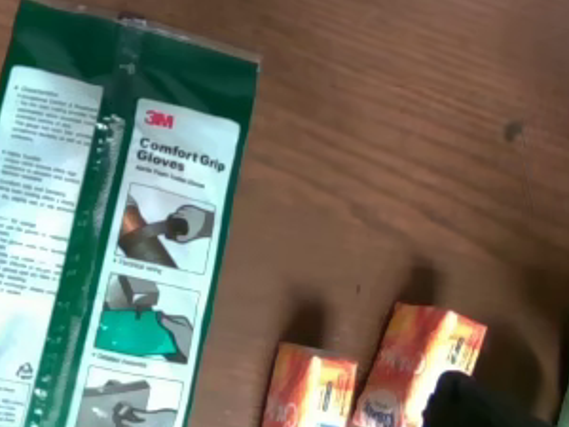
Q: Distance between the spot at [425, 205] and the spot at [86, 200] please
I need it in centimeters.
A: 20.5
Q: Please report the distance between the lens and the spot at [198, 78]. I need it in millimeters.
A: 342
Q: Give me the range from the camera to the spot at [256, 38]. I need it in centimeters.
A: 36.2
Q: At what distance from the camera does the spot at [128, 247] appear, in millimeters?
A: 313
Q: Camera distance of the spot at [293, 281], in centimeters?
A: 36.1
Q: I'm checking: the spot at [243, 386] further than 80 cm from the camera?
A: No
